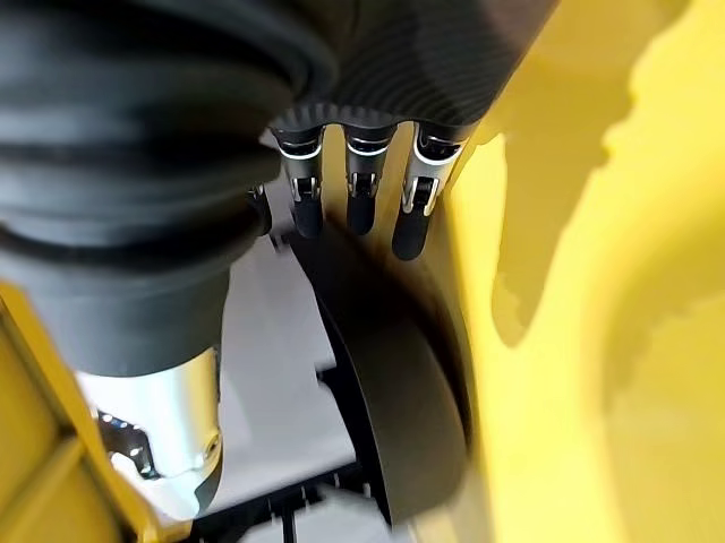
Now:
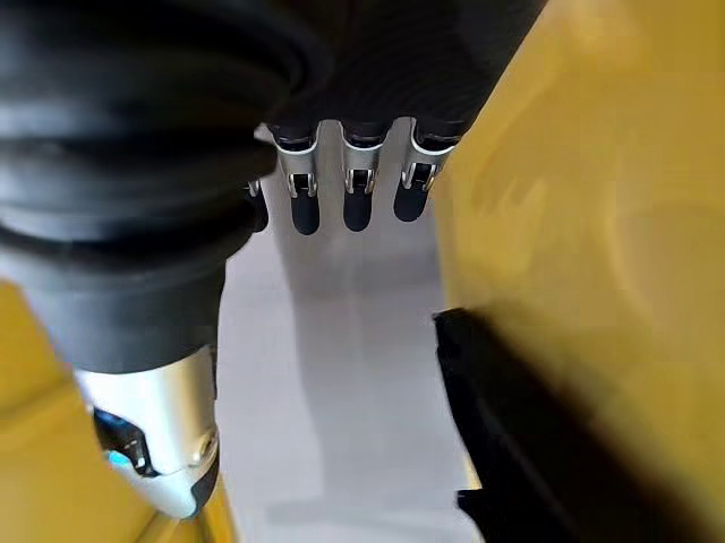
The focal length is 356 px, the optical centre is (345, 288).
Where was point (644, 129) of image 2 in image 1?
out of view
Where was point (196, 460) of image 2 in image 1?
on the gripper
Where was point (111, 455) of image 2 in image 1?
on the gripper
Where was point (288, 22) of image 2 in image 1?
on the gripper
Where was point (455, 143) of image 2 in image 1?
on the gripper
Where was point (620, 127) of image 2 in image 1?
out of view
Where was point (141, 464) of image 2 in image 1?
on the gripper
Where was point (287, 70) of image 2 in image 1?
on the gripper
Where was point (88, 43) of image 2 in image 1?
on the gripper
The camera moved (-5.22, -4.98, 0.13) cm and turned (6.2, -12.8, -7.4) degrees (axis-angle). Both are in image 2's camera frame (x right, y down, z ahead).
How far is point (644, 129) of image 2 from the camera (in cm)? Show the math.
Same point in image 1: out of view, so can't triangulate
Estimated depth ≈ 8.8 cm
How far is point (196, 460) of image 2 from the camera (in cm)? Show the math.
Same point in image 1: it moves with the camera, so can't triangulate
Estimated depth ≈ 8.8 cm
